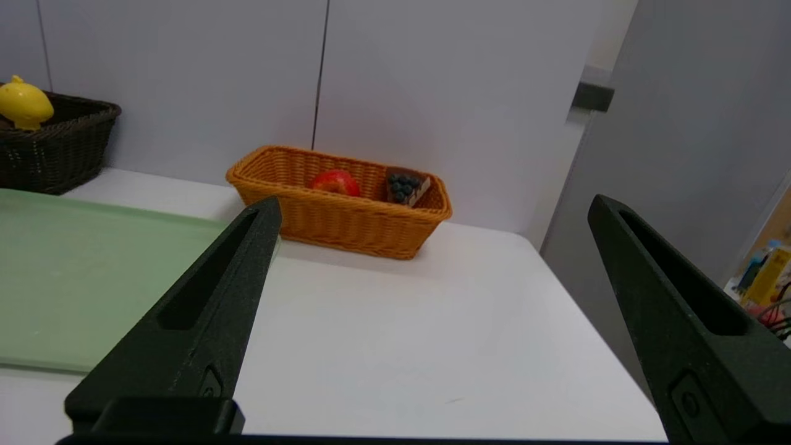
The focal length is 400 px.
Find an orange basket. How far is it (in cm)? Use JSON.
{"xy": [346, 229], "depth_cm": 52.9}
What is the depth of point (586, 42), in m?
0.605
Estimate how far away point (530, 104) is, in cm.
64.0
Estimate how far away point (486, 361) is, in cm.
39.4
